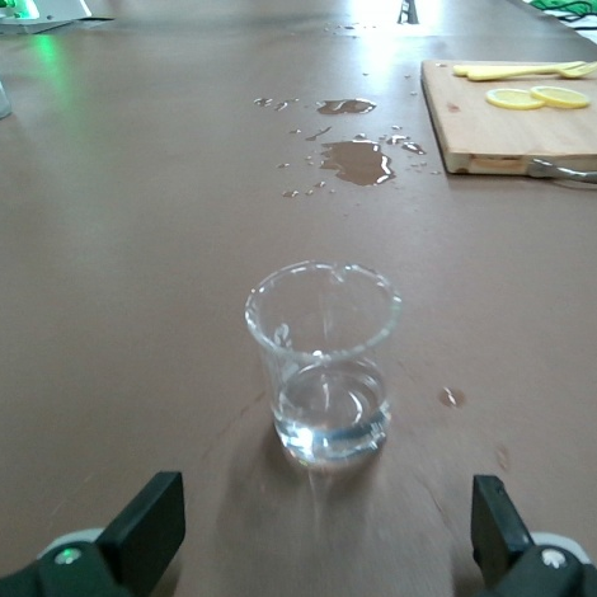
I'm aiming for the cup @ (320, 318): left or right from here?
(A) right
(B) left
=> B
Would you say the end effector should go up or down, in its camera view, to point directly at the cup @ (320, 318)?
(A) up
(B) down
=> A
Given the gripper's current pointing direction, how far ahead of the fingertips is the cup @ (320, 318)?
(A) 4.5cm
(B) 8.5cm
(C) 16.2cm
=> B
